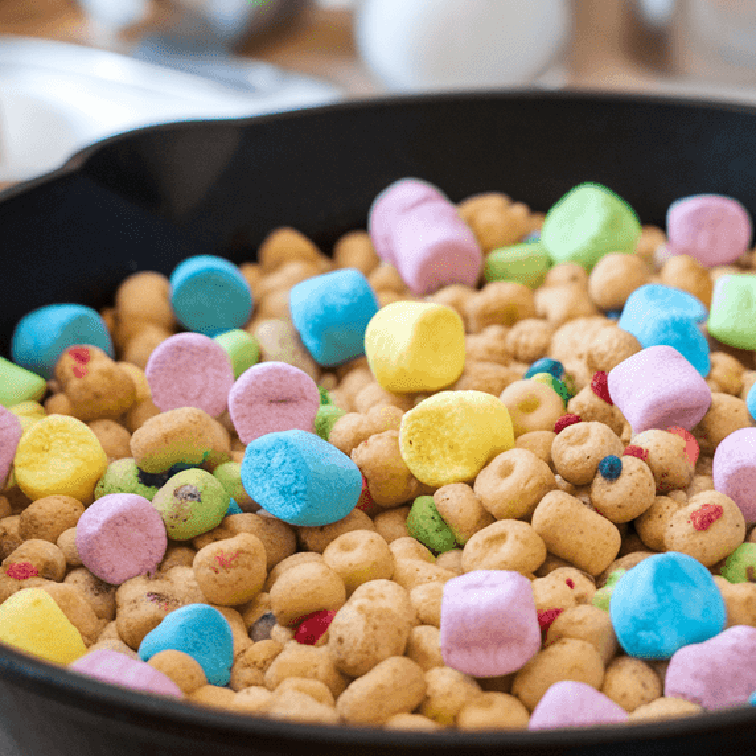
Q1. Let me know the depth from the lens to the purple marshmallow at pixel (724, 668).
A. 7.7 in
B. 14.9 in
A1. B

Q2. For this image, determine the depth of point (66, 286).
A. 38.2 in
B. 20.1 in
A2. B

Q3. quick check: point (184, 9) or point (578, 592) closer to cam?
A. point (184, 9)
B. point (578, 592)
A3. B

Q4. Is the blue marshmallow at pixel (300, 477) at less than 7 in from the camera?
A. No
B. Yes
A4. A

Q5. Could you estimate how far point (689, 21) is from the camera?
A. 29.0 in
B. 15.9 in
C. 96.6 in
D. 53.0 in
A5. A

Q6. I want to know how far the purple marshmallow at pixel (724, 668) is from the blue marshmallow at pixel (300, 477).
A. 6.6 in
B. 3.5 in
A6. B

